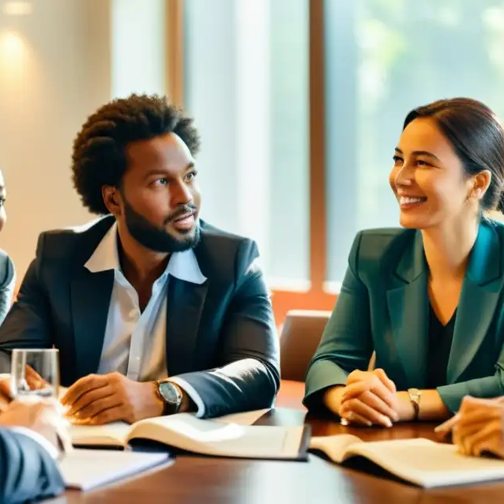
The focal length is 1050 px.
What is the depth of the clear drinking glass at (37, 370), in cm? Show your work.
Opposite edges: (34, 348), (34, 398)
True size: about 8.4 cm
Apparent size = 398 - 348 = 50 px
Depth = focal length * true size / apparent size = 1050 * 8.4 / 50 = 176.4 cm
